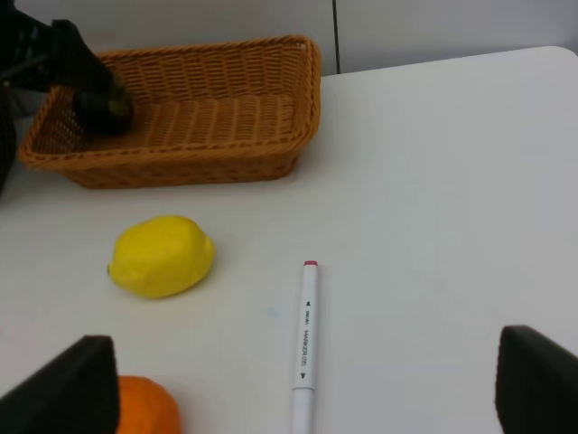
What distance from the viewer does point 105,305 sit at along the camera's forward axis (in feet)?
1.570

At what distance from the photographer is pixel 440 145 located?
0.562 metres

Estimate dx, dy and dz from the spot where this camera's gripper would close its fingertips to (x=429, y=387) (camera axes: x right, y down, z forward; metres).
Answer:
(0.097, 0.088, 0.270)

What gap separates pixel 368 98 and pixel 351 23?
0.327 feet

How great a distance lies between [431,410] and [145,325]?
0.236 metres

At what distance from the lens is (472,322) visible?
16.54 inches

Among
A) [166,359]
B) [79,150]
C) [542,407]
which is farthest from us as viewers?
[79,150]

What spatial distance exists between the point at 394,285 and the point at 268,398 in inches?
5.44

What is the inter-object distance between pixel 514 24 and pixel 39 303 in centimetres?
60.5

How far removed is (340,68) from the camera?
2.324ft

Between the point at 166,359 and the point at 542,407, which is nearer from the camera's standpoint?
the point at 542,407

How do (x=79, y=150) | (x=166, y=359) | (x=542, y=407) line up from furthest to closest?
(x=79, y=150)
(x=166, y=359)
(x=542, y=407)

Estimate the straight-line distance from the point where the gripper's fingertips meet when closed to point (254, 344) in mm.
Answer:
321

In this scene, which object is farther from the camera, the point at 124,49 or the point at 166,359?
the point at 124,49

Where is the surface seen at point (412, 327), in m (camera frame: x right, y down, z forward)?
(0.097, 0.083, 0.424)

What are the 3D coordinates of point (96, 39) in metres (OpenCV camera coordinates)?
(-0.236, -0.224, 0.679)

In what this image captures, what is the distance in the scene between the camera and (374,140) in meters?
0.580

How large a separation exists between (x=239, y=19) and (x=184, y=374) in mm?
431

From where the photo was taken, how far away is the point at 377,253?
47.8cm

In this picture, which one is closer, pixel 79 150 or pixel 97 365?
pixel 97 365

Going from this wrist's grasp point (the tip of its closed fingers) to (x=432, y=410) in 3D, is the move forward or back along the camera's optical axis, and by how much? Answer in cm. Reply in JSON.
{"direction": "forward", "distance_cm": 25.9}

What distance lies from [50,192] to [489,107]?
0.483 m

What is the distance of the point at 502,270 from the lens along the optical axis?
0.448 meters

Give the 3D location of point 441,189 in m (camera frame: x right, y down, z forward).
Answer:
(0.147, -0.030, 0.520)

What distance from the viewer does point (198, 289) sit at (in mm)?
476

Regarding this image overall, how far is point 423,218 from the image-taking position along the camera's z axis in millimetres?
498

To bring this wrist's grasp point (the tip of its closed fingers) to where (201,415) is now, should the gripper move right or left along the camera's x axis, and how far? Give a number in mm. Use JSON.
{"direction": "left", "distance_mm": 67}
